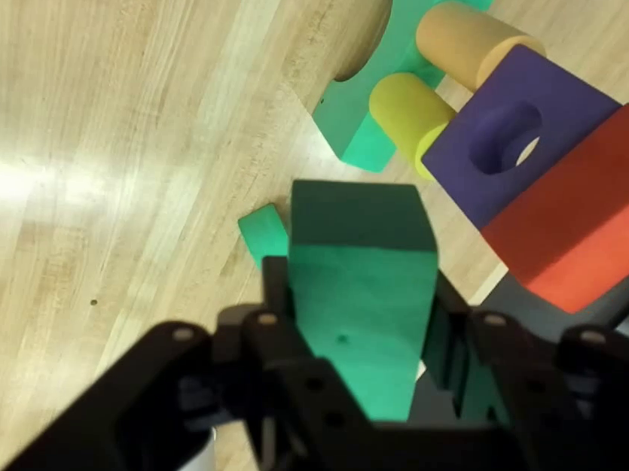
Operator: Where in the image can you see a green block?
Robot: (356, 331)
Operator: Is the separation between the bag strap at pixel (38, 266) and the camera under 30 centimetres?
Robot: Not in the image
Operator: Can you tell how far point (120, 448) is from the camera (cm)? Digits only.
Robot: 8.5
